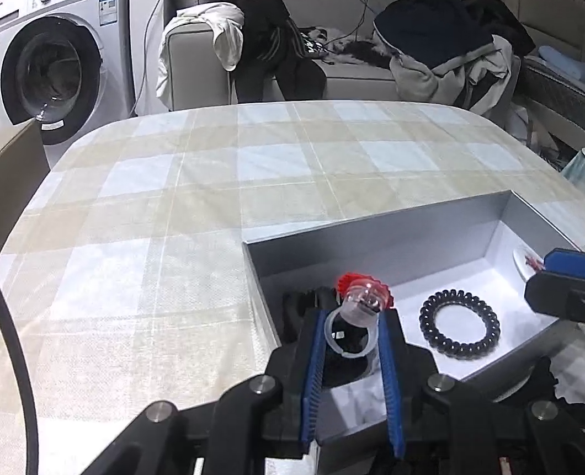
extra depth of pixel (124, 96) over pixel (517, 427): 0.98 meters
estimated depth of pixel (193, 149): 0.37 meters
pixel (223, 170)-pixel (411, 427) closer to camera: pixel (411, 427)
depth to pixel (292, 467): 0.13 meters
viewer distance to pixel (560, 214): 0.29 meters
